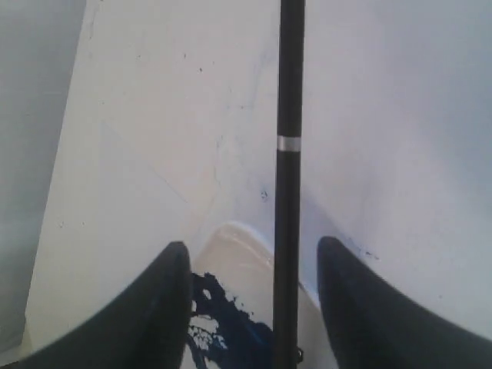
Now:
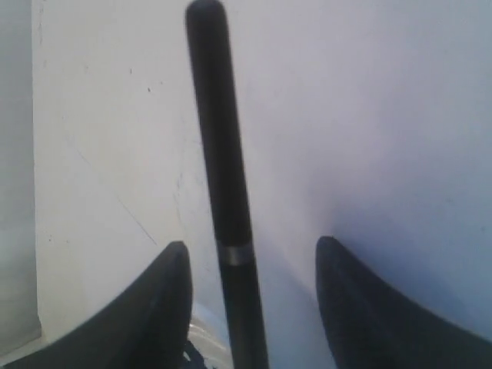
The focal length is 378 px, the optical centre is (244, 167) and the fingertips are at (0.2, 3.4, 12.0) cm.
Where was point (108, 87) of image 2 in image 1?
[157, 71]
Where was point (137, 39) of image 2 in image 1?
[194, 28]
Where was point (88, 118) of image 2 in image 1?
[131, 100]
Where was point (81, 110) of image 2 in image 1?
[124, 94]
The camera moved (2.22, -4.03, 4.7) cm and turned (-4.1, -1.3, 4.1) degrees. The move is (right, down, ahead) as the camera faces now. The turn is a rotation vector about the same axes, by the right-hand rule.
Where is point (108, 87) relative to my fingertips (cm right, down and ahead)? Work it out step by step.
In image 1: (157, 71)
Lens distortion: small
Corrected for the turn = (157, 71) rotated by (4.1, 1.3, -4.1) degrees = (157, 49)
Parallax in x = 157 - 108 = 49 px
Pixels from centre = 157 - 244 = -87 px
Depth = (focal length · move right - pixels from centre · move ahead) / parallax = (378 · 2.22 - (-87) · 4.7) / 49 = (839.16 - (-408.9)) / 49 = 1248.06 / 49 = 25.5 cm
Right of the camera = (x - centre x) · depth / focal length = (108 - 244) · 25.5 / 378 = -9.2 cm
Down from the camera = (y - centre y) · depth / focal length = (87 - 167) · 25.5 / 378 = -5.4 cm
Offset = (right, down, depth) - fingertips = (-9.2, -5.4, 25.5) - (0.2, 3.4, 12.0) = (-9.4, -8.8, 13.5) cm
Is that point where the fingertips would close? no
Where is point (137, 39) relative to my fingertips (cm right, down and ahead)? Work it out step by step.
In image 1: (194, 28)
Lens distortion: small
Corrected for the turn = (194, 28) rotated by (4.1, 1.3, -4.1) degrees = (190, 1)
Parallax in x = 190 - 137 = 53 px
Pixels from centre = 190 - 244 = -54 px
Depth = (focal length · move right - pixels from centre · move ahead) / parallax = (378 · 2.22 - (-54) · 4.7) / 53 = (839.16 - (-253.8)) / 53 = 1092.96 / 53 = 20.6 cm
Right of the camera = (x - centre x) · depth / focal length = (137 - 244) · 20.6 / 378 = -5.8 cm
Down from the camera = (y - centre y) · depth / focal length = (39 - 167) · 20.6 / 378 = -7.0 cm
Offset = (right, down, depth) - fingertips = (-5.8, -7.0, 20.6) - (0.2, 3.4, 12.0) = (-6.0, -10.4, 8.6) cm
Is that point where the fingertips would close? no
